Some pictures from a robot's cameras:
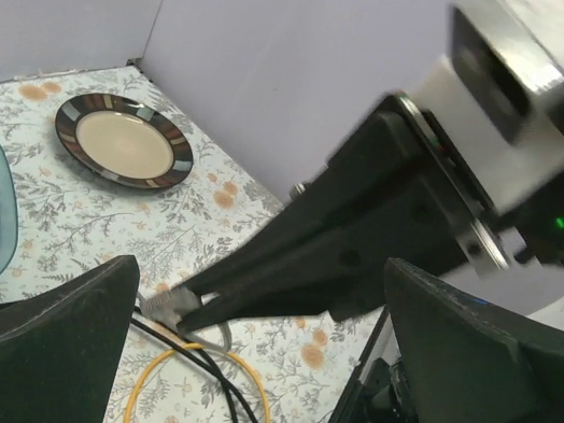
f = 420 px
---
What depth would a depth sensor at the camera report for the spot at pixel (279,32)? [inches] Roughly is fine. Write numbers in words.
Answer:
Thirty inches.
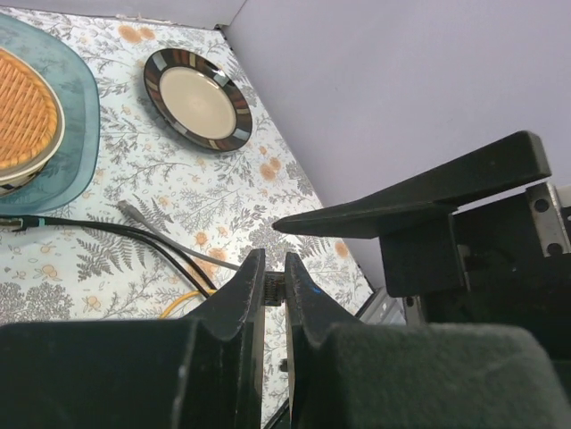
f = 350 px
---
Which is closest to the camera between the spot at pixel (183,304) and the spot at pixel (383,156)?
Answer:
The spot at pixel (183,304).
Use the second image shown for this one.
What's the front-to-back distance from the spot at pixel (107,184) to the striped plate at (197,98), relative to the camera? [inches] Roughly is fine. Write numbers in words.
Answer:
Seven inches.
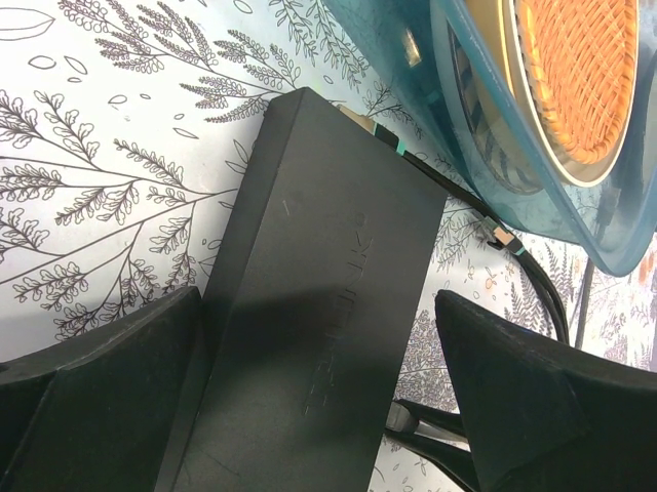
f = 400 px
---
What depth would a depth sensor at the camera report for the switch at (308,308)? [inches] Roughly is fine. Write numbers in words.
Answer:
Six inches.
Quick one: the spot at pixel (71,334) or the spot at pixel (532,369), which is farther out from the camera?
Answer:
The spot at pixel (71,334).
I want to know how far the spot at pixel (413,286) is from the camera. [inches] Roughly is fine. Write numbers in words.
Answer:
Eight inches.
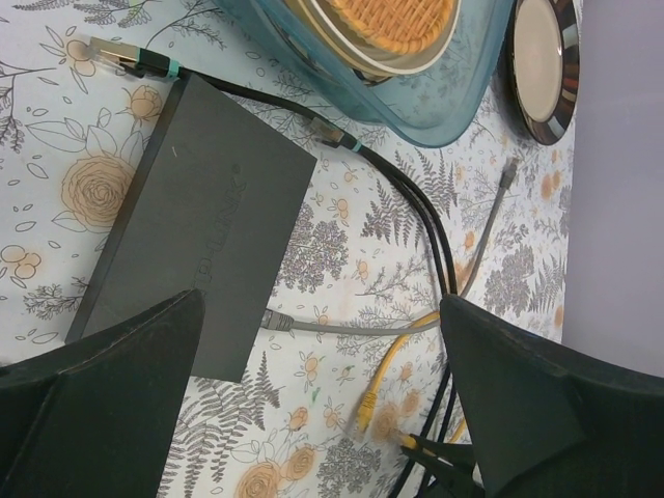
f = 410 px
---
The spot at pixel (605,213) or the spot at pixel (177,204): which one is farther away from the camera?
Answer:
The spot at pixel (605,213).
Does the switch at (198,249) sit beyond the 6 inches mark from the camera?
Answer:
Yes.
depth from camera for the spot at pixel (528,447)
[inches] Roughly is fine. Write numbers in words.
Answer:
Three inches.
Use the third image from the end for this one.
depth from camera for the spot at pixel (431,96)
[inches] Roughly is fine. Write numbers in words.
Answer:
Twenty-five inches.
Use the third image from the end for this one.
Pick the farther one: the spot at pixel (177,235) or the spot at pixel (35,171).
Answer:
The spot at pixel (177,235).
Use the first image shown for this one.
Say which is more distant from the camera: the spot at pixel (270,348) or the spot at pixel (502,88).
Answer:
The spot at pixel (270,348).
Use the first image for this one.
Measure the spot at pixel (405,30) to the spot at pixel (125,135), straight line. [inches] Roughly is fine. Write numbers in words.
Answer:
Nineteen inches.
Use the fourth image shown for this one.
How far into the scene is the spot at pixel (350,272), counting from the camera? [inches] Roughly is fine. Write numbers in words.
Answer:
Fourteen inches.
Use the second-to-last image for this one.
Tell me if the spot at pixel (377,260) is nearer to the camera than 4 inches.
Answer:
No.
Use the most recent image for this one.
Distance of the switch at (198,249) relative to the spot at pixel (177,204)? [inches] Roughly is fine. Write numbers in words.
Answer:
One inch.
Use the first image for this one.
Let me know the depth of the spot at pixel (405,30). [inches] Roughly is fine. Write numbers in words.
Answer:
Twenty-six inches.
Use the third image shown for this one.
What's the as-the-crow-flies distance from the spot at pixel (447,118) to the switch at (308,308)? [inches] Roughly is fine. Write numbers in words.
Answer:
Five inches.
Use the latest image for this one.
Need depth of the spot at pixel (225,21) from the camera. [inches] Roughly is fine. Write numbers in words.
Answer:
Ten inches.
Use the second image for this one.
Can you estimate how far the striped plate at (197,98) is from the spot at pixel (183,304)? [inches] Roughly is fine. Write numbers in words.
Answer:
Fifteen inches.
